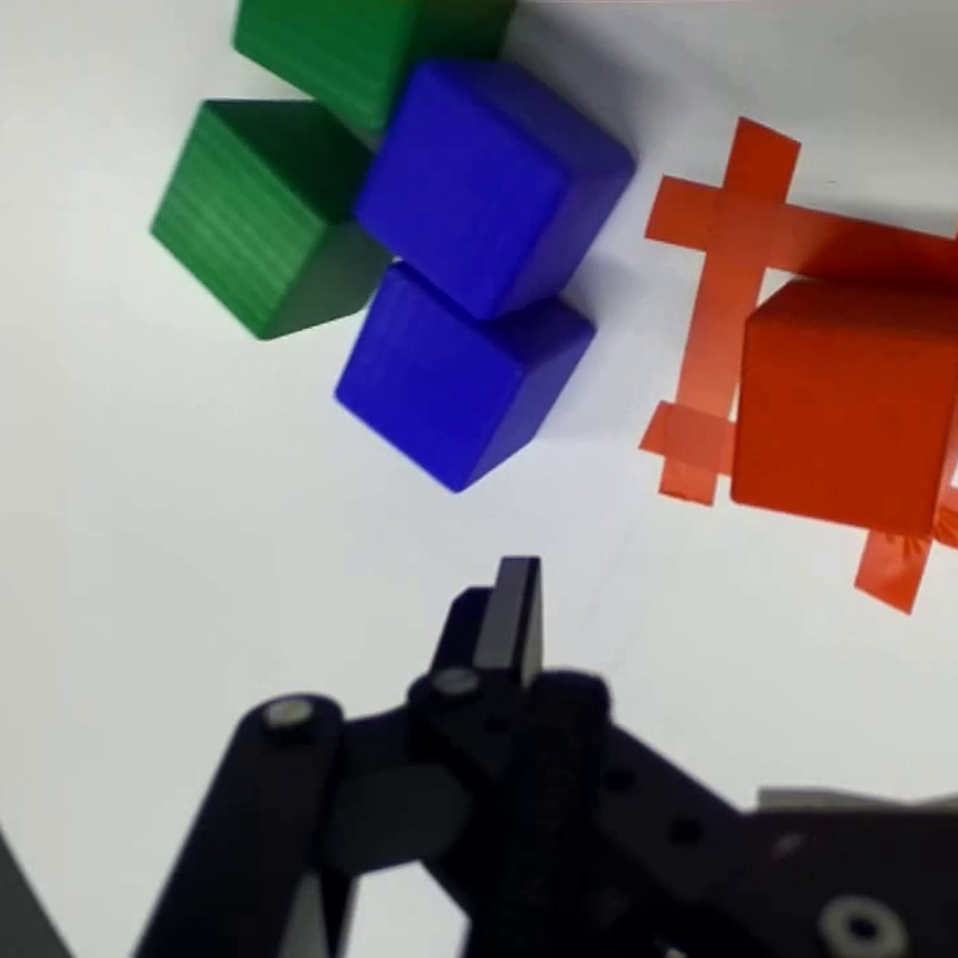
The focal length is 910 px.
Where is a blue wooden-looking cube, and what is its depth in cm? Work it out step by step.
Position in the image: (499, 174)
Endpoints: (397, 114), (583, 258)
Size in the image = √((583 - 397)² + (258 - 114)²) = 235 px
Actual size ≈ 6.3 cm
Distance = focal length × actual size / size in the image = 910 × 6.3 / 235 = 24.4 cm
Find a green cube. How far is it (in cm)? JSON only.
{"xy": [257, 228], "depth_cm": 25.9}
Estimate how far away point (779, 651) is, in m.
0.30
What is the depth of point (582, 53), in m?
0.26
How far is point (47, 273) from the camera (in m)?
0.37
